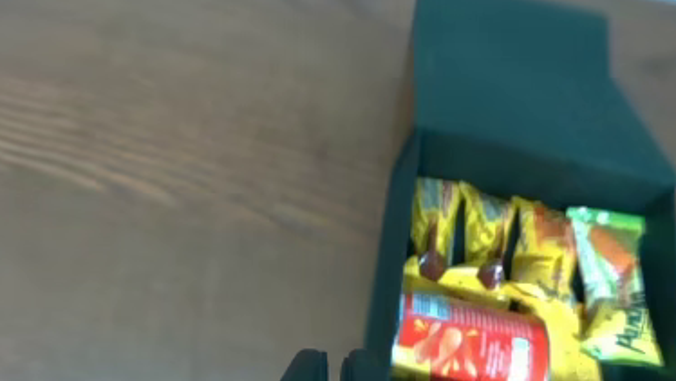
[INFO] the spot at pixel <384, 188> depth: 483 mm
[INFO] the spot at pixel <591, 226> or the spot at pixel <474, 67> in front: the spot at pixel <591, 226>
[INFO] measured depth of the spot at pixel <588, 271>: 424 mm
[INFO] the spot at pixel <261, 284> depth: 436 mm
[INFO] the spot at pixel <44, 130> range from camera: 462 mm
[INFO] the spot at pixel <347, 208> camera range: 471 mm
